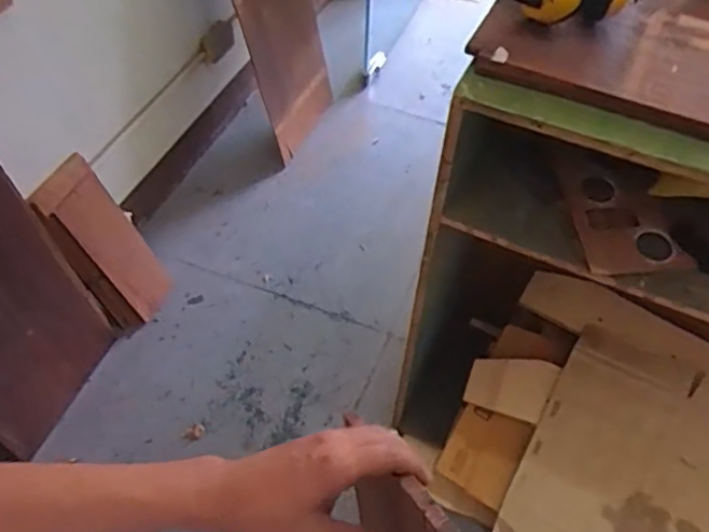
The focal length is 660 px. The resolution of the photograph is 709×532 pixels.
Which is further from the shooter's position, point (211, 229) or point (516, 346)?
point (211, 229)

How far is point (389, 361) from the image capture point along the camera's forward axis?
1.774 meters

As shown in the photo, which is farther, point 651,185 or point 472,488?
point 472,488

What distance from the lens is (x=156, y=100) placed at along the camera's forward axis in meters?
1.979

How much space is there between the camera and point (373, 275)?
197.7 cm

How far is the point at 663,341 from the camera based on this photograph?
1.509 metres

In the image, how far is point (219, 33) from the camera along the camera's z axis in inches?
81.23

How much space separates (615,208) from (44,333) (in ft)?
4.221

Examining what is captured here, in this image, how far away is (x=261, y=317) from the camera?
187.9cm

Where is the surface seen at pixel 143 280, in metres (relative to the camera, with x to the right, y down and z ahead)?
(-0.580, 0.040, 1.804)

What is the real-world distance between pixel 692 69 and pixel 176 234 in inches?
61.68

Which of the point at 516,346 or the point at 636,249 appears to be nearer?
the point at 636,249

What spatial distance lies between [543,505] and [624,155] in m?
0.904

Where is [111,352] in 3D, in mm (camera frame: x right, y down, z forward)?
(-649, 232, 1750)

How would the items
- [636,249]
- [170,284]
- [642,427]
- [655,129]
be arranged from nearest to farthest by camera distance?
1. [655,129]
2. [636,249]
3. [642,427]
4. [170,284]

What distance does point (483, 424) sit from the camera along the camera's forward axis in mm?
1475

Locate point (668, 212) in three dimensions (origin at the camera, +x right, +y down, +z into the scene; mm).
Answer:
(461, -78, 962)

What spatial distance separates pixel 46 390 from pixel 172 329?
371 millimetres

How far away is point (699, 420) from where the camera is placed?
1.410 metres

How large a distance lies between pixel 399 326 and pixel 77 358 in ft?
2.806

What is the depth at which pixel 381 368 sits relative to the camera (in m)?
1.757

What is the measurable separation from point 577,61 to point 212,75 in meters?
1.604

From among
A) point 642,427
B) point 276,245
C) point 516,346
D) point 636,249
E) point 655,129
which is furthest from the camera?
point 276,245
